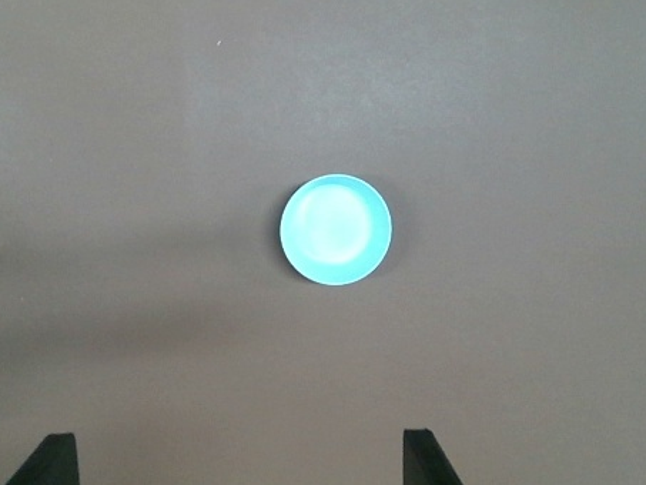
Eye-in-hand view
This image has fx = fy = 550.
- From the camera, how far is the spot at 93,334, in metres?
- 0.631 meters
- What's the 3D distance the spot at 93,334 to the spot at 206,452, in metres?
- 0.200 meters
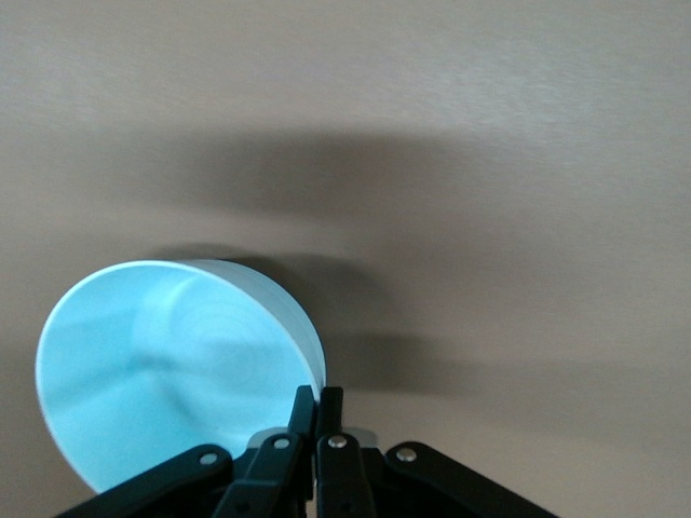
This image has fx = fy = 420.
- From the camera, how far is the spot at 427,245, in metres?
- 0.169 meters
- What's the 3D distance the spot at 391,175 to the spot at 134,501, in metres?
- 0.130 meters
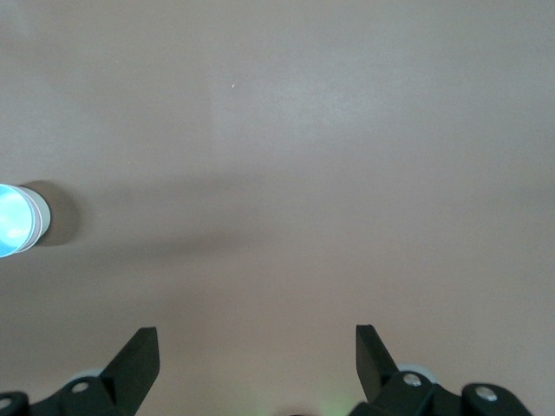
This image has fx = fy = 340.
- From the camera, how far is the spot at 349,393, in metres?
- 0.718 meters
- What's the 3D distance the spot at 427,379 to the spot at 526,92, in metres?
- 0.680 meters
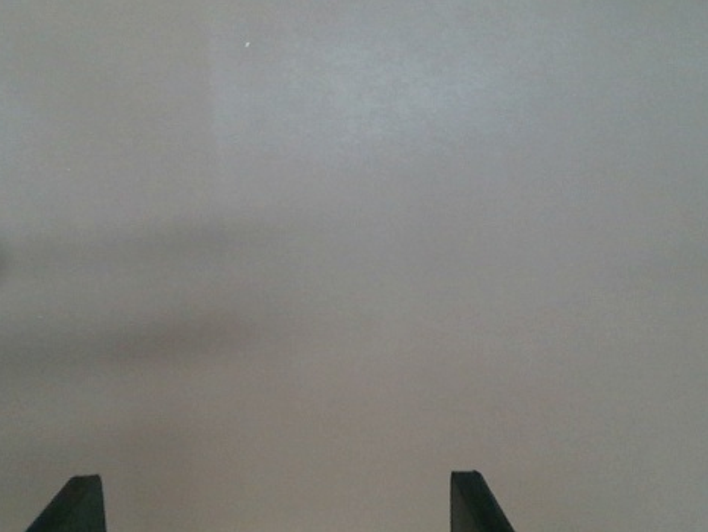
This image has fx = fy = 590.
- From the camera, how far is the spot at 207,395, in metres?
- 0.666 meters
- What's the 3D distance the spot at 149,283 to the spot at 626,222, in metres?
- 0.533 meters
